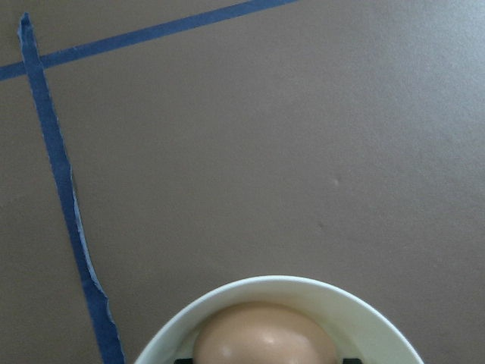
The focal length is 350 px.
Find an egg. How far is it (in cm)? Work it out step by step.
Location: (255, 333)
Edge pixels: (199, 333), (326, 333)
Size in pixels = 326 - 199 = 127 px
Physical size ≈ 5.7 cm
Depth = focal length * physical size / size in pixels = 350 * 5.7 / 127 = 15.7 cm
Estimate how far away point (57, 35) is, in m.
0.222
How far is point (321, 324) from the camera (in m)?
0.162
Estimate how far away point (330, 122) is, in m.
0.218
